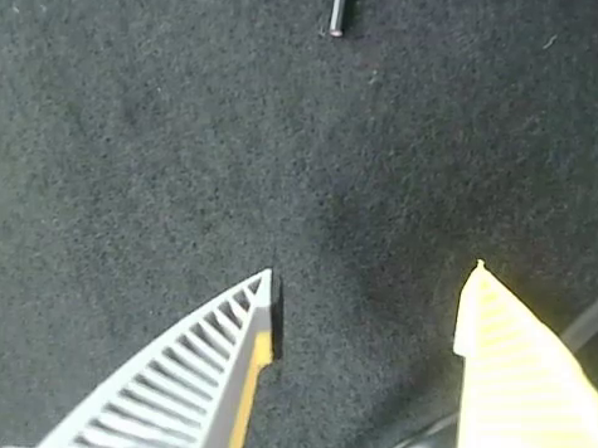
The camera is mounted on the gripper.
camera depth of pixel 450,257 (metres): 0.133
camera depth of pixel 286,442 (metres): 0.150
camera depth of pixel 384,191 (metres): 0.135
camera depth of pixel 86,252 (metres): 0.160
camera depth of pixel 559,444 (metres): 0.080
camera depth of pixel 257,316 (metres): 0.109
